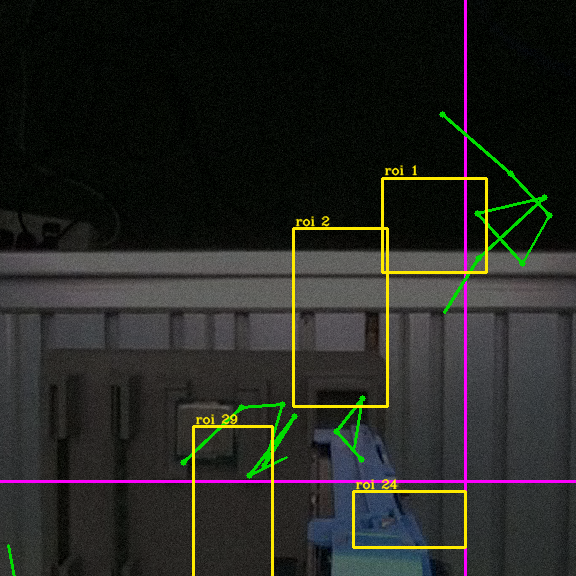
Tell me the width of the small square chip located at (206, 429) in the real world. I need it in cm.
Around 3.4 cm, I'd say.

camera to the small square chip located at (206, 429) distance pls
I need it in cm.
39.0 cm from the camera.

